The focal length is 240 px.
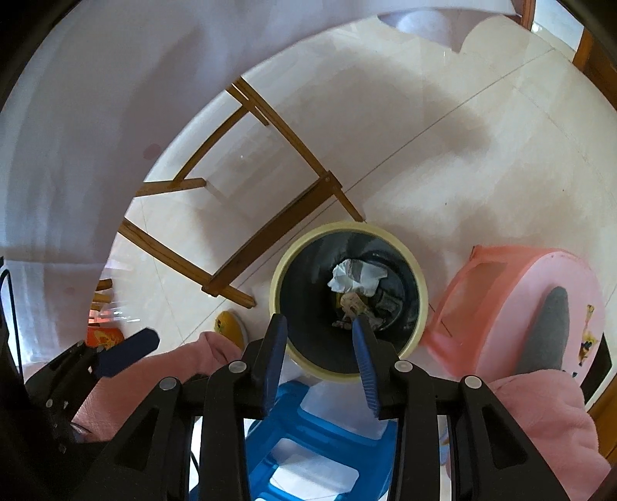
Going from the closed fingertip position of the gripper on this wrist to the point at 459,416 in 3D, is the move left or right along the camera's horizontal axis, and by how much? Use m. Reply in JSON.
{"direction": "right", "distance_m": 0.047}

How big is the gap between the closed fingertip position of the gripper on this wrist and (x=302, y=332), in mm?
300

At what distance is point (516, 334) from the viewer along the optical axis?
0.209m

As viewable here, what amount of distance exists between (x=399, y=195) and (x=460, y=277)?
0.263 meters

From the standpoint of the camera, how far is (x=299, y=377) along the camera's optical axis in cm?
62.6

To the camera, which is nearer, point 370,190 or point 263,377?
point 263,377

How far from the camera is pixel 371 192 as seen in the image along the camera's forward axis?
0.604 m

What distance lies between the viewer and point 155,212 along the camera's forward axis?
95.0cm

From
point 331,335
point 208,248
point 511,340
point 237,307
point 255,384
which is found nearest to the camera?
point 255,384

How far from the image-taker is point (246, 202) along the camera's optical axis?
0.762 m

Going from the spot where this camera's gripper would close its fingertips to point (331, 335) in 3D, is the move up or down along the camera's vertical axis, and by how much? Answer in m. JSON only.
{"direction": "down", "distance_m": 0.114}

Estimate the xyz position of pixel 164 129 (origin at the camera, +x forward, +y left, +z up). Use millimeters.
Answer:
(98, 89, 78)

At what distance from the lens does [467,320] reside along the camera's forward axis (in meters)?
0.474

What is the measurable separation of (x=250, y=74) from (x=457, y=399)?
1302mm

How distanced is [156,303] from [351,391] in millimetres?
898

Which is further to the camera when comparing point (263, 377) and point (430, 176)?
point (430, 176)

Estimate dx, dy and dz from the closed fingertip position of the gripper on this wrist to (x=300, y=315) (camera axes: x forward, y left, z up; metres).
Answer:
(0.313, 0.037, -0.058)

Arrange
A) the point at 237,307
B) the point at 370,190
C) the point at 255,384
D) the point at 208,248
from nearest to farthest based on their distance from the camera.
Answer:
the point at 255,384 → the point at 370,190 → the point at 237,307 → the point at 208,248

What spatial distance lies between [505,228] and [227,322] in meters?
0.833

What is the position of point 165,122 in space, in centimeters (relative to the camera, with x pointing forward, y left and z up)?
(9.4, 8.6, 8.0)

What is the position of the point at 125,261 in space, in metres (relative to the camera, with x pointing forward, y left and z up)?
(1.034, 1.124, 0.024)

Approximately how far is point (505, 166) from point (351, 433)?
0.814m

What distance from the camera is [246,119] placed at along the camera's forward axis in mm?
792

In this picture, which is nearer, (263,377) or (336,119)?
(263,377)

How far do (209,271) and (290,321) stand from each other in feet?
1.744

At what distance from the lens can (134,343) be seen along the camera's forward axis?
4.83 inches

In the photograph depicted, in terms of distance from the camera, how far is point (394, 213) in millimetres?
579
